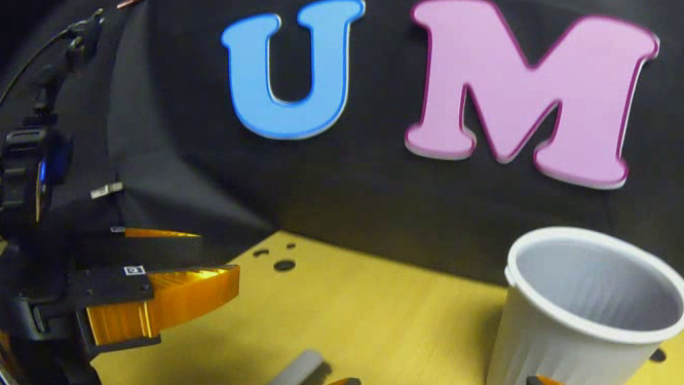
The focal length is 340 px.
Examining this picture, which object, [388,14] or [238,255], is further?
[238,255]

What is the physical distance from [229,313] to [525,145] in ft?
1.85

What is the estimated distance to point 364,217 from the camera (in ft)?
2.04

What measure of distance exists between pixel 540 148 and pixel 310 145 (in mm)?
391

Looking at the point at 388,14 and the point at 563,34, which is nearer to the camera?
the point at 563,34

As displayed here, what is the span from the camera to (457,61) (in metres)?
0.39

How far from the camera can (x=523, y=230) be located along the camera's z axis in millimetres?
450

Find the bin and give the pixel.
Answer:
(586, 319)

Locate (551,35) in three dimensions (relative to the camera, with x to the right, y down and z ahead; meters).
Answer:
(0.236, -0.244, 0.312)

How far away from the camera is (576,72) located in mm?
314

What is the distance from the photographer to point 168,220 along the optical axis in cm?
74.1

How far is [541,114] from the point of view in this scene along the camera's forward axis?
36.4cm

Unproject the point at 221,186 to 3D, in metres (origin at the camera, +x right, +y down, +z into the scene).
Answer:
(-0.307, -0.028, 0.793)

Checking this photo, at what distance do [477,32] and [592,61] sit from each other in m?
0.15

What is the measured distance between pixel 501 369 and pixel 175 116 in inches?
35.69

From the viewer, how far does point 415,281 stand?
0.57m

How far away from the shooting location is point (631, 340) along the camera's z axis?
0.467 feet
